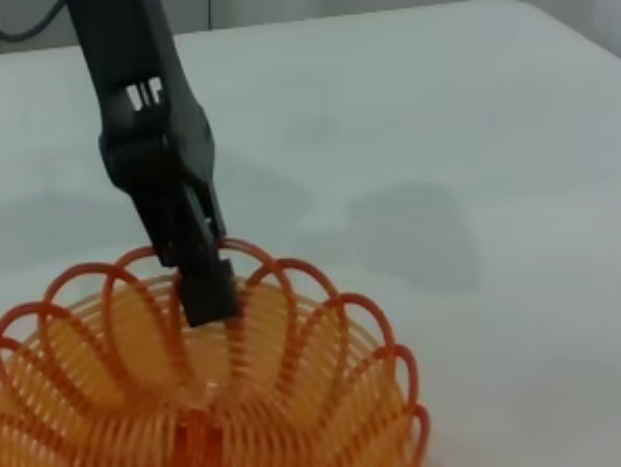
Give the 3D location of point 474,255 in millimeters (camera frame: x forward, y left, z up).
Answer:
(574, -73, -10)

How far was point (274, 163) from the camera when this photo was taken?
648 mm

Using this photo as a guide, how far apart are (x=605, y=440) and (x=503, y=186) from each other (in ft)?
0.651

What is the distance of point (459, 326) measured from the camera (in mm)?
523

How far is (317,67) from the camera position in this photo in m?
0.767

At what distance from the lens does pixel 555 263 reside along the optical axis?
1.872ft

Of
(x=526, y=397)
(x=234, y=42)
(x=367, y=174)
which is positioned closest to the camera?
(x=526, y=397)

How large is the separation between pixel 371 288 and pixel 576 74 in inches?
11.33

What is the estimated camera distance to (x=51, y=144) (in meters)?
0.660

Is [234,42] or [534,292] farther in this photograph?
[234,42]

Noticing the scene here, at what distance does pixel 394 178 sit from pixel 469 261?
0.085 m

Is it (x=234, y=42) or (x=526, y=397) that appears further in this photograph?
(x=234, y=42)

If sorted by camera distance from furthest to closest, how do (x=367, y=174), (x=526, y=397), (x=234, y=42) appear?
(x=234, y=42) > (x=367, y=174) > (x=526, y=397)

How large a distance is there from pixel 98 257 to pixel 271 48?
0.276 meters

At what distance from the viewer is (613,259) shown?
0.576 meters

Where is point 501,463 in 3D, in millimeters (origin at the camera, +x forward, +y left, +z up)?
(448, -66, -80)

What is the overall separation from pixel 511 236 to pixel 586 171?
0.277 ft

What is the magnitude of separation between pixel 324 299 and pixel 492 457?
0.117 meters

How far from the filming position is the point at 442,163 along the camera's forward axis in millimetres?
655

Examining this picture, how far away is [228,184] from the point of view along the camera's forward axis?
628 millimetres

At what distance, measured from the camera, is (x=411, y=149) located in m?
0.671

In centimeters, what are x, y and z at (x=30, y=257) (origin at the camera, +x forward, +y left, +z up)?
(55.7, 12.5, -1.1)
